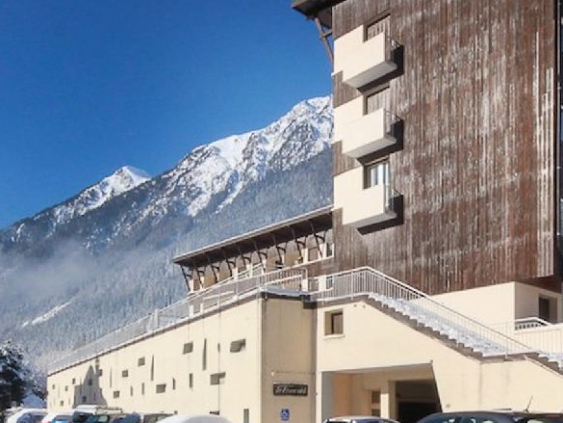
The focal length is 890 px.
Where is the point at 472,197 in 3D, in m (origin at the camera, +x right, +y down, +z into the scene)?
(6.92, -0.53, 31.98)

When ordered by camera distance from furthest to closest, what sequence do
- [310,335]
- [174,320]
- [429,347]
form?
1. [174,320]
2. [310,335]
3. [429,347]

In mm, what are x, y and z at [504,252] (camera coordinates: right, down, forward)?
(7698, 1421, 30393)

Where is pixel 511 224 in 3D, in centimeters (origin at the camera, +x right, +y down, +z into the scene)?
(795, 46, 3044)

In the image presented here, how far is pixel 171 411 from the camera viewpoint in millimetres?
39773

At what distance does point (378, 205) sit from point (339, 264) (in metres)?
3.71

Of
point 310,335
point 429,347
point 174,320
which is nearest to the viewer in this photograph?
point 429,347

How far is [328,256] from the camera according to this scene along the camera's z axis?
45.0 meters

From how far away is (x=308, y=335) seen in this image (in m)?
33.5

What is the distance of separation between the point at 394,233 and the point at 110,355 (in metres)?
21.5

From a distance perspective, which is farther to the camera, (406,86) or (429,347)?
(406,86)

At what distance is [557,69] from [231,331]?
1537 centimetres

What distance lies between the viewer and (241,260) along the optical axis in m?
54.2

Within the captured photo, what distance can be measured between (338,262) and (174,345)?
27.5ft

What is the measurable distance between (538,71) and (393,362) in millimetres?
11022

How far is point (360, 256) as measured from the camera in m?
36.7

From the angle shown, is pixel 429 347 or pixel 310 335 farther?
pixel 310 335

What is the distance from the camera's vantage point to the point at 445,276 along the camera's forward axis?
32546 millimetres

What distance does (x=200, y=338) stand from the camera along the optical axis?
1454 inches

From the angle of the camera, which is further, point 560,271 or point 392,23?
point 392,23

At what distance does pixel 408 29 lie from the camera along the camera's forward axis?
3546 cm

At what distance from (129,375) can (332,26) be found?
20683 millimetres

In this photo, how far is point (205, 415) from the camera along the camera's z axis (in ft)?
100.0
